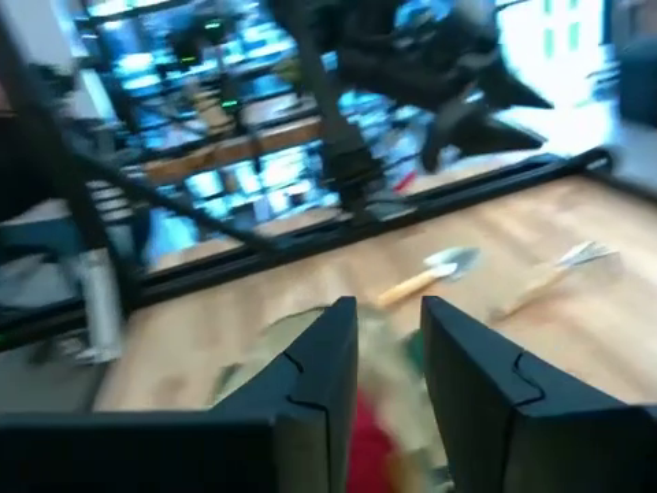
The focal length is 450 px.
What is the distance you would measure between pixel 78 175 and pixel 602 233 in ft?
2.217

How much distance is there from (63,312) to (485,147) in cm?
64.0

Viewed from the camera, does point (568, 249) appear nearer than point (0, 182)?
Yes

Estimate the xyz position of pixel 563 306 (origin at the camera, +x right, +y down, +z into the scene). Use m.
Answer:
(0.244, 0.062, 0.447)

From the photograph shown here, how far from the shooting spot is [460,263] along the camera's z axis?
0.565 metres

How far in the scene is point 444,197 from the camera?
0.713m

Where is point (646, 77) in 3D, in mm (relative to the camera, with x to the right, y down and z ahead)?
(2223, -1181, 2932)

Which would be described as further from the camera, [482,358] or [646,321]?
[646,321]

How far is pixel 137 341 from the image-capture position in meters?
0.597

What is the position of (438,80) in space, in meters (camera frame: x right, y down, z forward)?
(0.098, -0.148, 0.388)

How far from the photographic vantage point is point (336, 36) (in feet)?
1.385

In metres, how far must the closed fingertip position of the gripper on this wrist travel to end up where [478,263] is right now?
0.482

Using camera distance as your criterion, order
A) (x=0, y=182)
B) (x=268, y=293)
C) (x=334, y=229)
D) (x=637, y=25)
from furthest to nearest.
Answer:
(x=637, y=25)
(x=0, y=182)
(x=334, y=229)
(x=268, y=293)

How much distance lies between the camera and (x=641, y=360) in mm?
363

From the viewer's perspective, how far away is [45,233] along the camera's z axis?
1950 mm

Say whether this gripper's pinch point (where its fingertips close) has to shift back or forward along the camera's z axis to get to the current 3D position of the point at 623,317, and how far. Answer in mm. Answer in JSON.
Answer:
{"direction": "forward", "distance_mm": 303}

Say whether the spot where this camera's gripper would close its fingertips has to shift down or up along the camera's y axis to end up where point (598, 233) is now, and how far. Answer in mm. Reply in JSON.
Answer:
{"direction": "up", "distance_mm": 34}

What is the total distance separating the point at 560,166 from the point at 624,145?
2.844 m

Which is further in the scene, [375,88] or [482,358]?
[375,88]

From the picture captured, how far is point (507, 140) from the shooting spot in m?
0.375

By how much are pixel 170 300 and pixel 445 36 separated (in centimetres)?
52.2

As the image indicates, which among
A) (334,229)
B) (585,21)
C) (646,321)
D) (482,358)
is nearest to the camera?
(482,358)

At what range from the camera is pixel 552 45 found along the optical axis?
14.107ft

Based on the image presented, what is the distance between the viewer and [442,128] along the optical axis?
13.53 inches

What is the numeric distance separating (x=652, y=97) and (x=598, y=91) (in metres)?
1.035

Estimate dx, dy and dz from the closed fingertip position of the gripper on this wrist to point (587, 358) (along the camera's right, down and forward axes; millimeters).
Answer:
(214, 82, 272)

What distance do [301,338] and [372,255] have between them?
0.568m
